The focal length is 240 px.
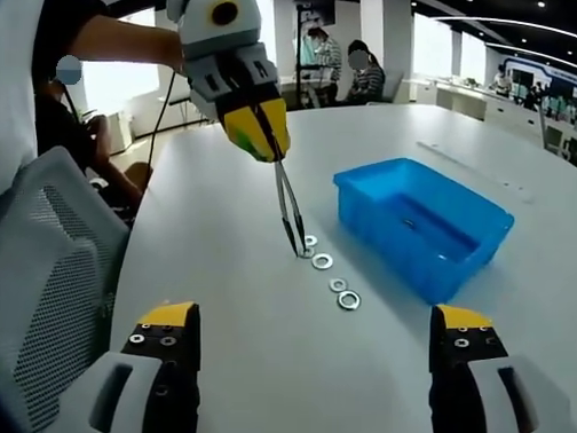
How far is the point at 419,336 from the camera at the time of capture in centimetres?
14.4

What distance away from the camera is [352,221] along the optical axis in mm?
246

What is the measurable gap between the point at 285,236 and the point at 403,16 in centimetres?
487.4

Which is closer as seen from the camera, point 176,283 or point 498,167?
point 176,283

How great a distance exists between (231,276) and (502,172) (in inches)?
20.21

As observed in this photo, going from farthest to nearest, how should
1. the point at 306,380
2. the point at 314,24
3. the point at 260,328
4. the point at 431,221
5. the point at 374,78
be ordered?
1. the point at 374,78
2. the point at 314,24
3. the point at 431,221
4. the point at 260,328
5. the point at 306,380

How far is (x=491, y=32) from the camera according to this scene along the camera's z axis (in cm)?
295.1

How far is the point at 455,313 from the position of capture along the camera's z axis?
86mm

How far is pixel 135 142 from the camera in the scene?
3.737 metres

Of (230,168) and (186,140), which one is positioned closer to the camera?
(230,168)

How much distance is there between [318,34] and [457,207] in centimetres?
210.0

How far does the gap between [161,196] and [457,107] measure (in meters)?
3.517

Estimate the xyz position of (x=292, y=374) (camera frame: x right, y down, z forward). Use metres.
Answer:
(0.000, 0.105, 0.137)

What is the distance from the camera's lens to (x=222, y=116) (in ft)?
0.538

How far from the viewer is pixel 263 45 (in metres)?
0.191

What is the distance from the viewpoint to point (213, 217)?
296 mm

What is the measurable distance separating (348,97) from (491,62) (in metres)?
5.660

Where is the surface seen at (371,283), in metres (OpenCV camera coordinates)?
(0.070, 0.059, 0.194)

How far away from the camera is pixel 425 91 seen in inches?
98.11

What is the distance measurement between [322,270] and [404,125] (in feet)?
1.931

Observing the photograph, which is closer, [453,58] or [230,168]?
[230,168]

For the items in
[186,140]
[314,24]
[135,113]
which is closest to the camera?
[186,140]

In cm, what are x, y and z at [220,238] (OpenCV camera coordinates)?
(-7.6, 2.5, 26.1)
